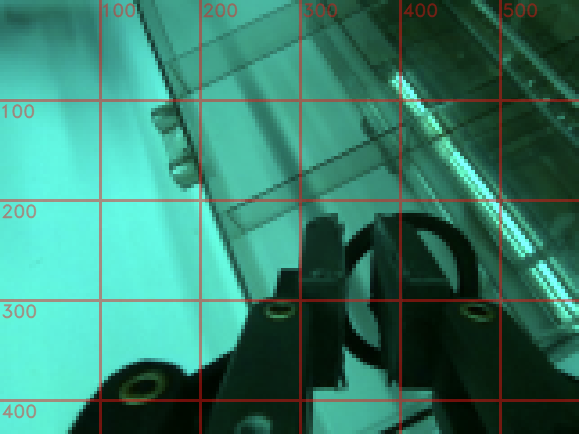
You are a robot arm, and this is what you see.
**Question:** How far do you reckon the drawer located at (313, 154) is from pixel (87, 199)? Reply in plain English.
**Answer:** The actual distance between the drawer located at (313, 154) and pixel (87, 199) is close to 13.5 cm.

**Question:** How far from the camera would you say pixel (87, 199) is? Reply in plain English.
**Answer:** The range from the camera to pixel (87, 199) is 23.8 cm.

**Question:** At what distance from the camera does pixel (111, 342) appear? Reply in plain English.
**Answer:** The camera is separated from pixel (111, 342) by 19.9 cm.

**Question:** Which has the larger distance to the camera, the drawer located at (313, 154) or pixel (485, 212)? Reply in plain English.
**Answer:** Comparing pixel (485, 212) and the drawer located at (313, 154), the more distant object is the drawer located at (313, 154).

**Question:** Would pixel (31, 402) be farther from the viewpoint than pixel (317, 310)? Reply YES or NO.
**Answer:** YES

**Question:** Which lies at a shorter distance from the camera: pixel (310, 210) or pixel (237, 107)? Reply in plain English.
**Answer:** Between pixel (310, 210) and pixel (237, 107), the one more in the foreground is pixel (310, 210).

